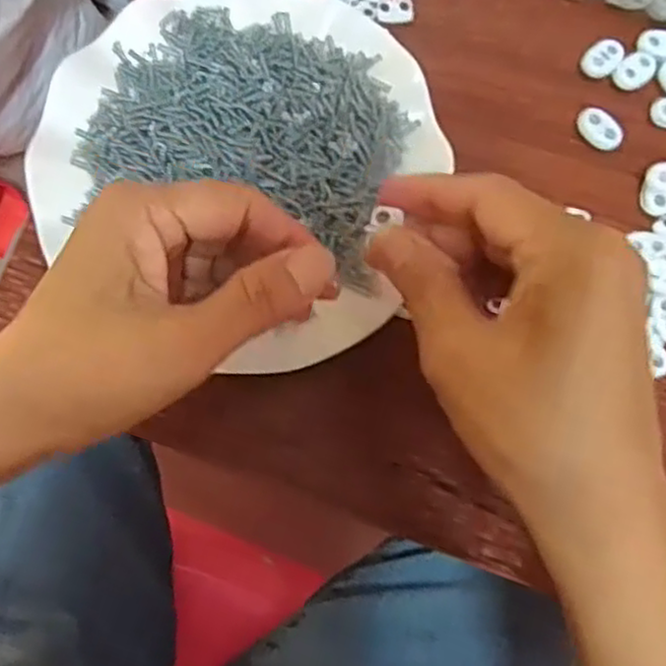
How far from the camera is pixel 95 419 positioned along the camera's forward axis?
0.634 ft

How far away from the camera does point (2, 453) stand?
0.624 feet

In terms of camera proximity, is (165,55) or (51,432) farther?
(165,55)

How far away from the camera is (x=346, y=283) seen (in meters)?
0.310

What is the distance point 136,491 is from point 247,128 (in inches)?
10.05

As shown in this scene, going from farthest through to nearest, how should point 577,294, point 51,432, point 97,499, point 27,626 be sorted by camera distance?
1. point 97,499
2. point 27,626
3. point 577,294
4. point 51,432

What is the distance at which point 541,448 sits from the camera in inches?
8.53

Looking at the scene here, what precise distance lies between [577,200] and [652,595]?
0.198 m

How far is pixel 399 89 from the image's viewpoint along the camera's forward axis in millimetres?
326

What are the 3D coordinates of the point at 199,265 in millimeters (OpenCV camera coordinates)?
(-51, -26, 252)

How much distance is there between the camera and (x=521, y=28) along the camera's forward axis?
36.8 cm

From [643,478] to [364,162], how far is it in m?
0.177

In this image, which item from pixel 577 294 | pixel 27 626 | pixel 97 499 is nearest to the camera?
pixel 577 294

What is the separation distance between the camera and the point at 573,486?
0.215m

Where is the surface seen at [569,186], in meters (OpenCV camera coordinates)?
(0.112, -0.073, 0.356)

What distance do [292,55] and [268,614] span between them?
387 mm

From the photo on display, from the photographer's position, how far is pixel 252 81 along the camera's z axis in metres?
0.316

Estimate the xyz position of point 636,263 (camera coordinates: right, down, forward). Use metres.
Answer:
(0.088, -0.022, 0.222)

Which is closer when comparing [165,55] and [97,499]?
[165,55]

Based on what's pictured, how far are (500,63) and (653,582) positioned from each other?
256mm

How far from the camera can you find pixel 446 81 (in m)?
0.358

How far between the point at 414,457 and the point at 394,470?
11 millimetres

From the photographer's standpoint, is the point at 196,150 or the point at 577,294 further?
the point at 196,150
